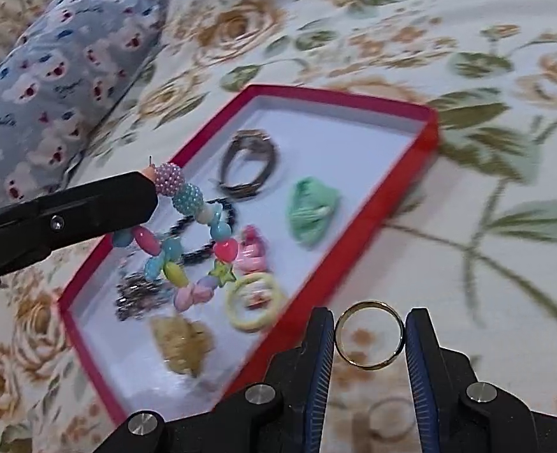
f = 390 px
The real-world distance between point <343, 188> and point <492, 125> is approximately 12.0cm.
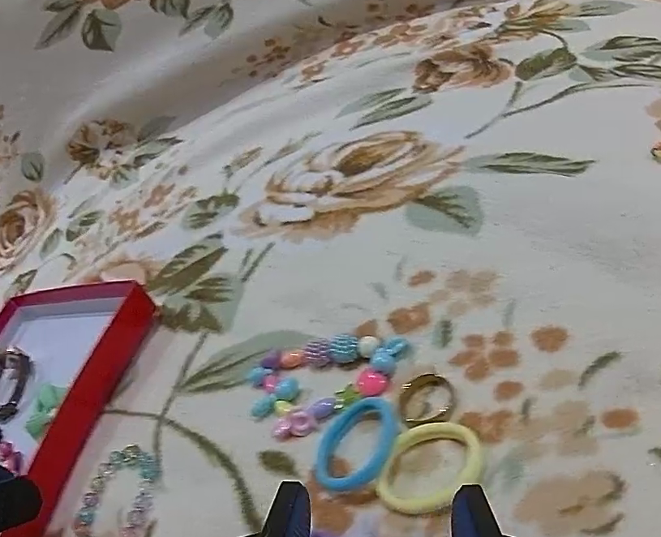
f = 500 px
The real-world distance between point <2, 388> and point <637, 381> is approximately 45.1cm.
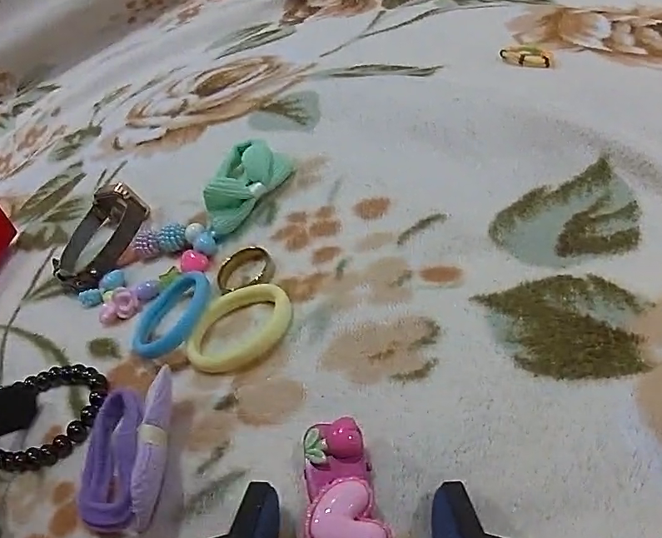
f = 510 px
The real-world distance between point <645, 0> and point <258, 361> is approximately 39.6cm.
